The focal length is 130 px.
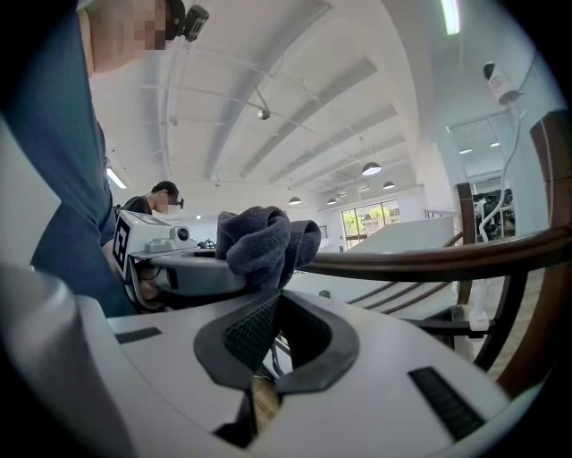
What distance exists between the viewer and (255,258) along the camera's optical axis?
0.317 feet

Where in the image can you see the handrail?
(429,261)

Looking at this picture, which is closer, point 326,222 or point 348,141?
point 348,141

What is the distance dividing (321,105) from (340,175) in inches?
139.78

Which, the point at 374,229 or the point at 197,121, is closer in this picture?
the point at 197,121

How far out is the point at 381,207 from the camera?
206.56 inches

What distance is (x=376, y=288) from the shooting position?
1.57m

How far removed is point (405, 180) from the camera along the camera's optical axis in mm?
4344

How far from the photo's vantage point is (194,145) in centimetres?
287.0

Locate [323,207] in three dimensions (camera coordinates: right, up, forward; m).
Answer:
(1.855, 0.927, 6.371)

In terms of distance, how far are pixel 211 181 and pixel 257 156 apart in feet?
6.33

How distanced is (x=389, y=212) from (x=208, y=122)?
7142 mm

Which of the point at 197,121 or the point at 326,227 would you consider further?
the point at 326,227

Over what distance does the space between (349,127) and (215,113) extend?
338.2 centimetres

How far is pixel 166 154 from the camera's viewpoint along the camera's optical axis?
2.46 m

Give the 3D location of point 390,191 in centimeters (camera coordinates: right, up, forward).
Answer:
(452.2, 147.5, 486.0)

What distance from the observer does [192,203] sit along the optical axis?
4203 millimetres

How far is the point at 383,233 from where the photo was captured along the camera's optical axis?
4.762 ft
